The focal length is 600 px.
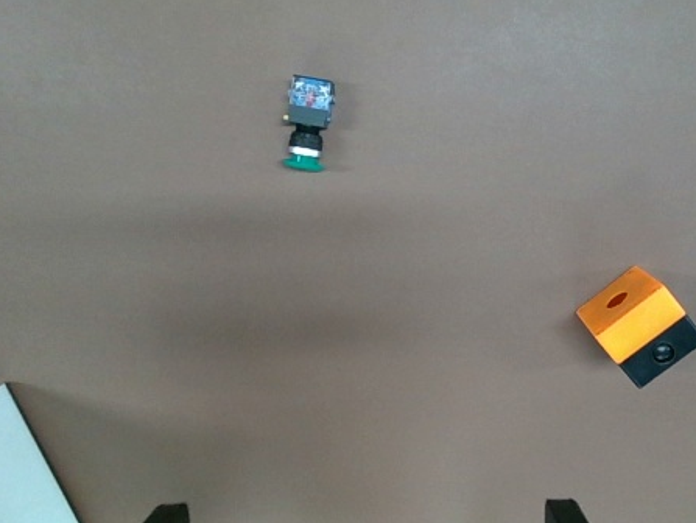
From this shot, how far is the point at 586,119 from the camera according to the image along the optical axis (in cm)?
52.2

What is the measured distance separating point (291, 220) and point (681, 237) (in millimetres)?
365

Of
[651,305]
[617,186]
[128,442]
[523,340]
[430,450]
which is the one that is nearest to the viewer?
[651,305]

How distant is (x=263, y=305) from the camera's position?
603 millimetres

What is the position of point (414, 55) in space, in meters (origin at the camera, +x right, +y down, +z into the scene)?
(0.059, -0.179, 0.530)

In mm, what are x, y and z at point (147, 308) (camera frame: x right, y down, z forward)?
(-198, 48, 619)

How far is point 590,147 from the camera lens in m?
0.527

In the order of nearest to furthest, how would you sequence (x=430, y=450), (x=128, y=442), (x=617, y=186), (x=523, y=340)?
(x=617, y=186)
(x=523, y=340)
(x=430, y=450)
(x=128, y=442)

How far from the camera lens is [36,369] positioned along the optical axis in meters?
0.651

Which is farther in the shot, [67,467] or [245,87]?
[67,467]

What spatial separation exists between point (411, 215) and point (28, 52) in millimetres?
371

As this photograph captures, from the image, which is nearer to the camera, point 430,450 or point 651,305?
point 651,305

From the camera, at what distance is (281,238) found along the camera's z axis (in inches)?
23.02

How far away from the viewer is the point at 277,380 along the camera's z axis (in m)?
0.621

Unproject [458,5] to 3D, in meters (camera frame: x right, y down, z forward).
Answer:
(0.095, -0.218, 0.515)

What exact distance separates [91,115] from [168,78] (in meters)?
0.082

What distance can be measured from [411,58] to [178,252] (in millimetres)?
285

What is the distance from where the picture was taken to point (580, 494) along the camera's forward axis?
0.610 meters

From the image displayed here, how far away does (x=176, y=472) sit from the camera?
2.170ft

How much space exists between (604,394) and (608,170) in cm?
22.4

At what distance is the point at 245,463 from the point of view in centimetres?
64.8

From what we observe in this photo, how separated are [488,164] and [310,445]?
0.341 m

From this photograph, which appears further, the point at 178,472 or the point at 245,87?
the point at 178,472
